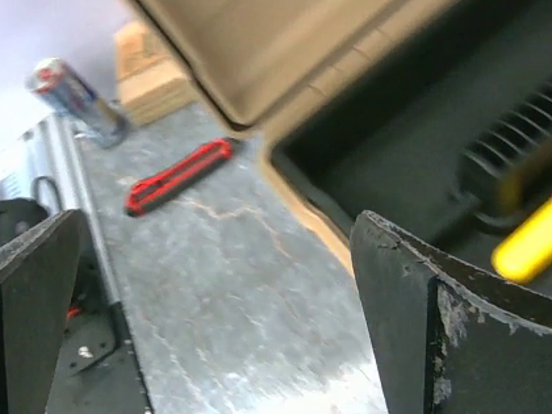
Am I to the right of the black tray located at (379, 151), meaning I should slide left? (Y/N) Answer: N
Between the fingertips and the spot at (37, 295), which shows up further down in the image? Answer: the spot at (37, 295)
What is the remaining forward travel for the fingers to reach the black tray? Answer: 0.147 m
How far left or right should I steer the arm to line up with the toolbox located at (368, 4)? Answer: right: 0.106 m
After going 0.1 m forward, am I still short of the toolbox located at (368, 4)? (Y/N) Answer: Y
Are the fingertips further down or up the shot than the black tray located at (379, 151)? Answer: down
